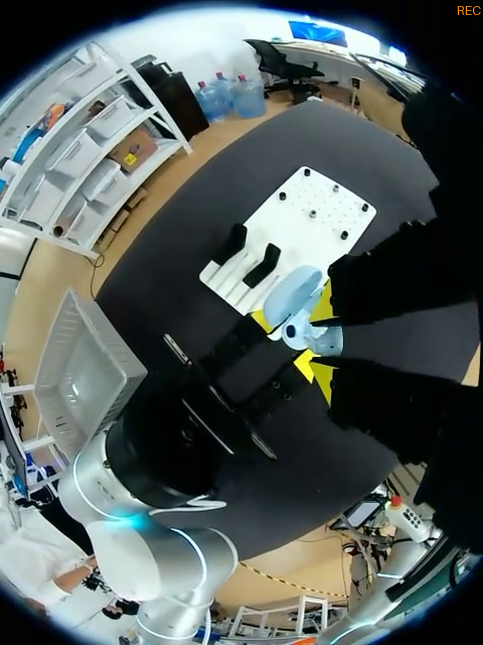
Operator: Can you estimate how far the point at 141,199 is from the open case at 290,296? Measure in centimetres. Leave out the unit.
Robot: 174.4
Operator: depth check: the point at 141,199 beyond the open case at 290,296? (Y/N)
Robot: Y
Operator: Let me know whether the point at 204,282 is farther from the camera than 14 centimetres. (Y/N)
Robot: Y
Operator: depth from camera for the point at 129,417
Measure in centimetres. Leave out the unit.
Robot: 10.0
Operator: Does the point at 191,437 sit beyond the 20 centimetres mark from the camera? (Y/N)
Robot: N
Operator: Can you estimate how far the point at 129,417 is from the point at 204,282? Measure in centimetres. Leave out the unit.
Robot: 25.6
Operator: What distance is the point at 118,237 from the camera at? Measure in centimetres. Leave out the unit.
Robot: 133.5
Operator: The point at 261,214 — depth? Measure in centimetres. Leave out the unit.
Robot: 30.6
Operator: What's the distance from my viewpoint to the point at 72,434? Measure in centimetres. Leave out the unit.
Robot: 37.5
